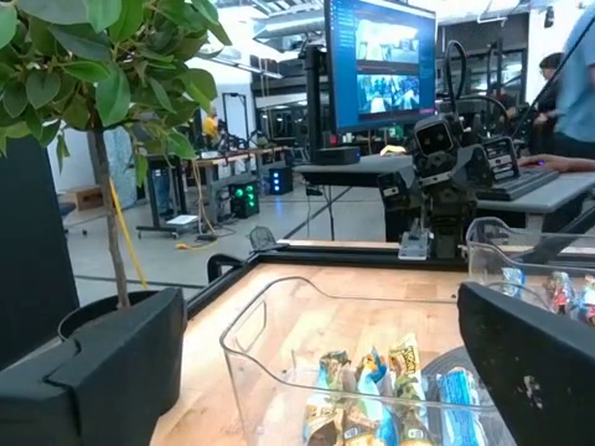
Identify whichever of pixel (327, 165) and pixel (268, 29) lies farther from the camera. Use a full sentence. Looking at pixel (327, 165) and pixel (268, 29), the one further back is pixel (268, 29).
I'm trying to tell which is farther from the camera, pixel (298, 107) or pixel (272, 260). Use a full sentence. Depth comparison of pixel (298, 107) and pixel (272, 260): the farther is pixel (298, 107).
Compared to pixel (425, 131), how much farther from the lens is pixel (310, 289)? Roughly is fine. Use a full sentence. With pixel (425, 131) set to zero depth, pixel (310, 289) sits at 11 cm.
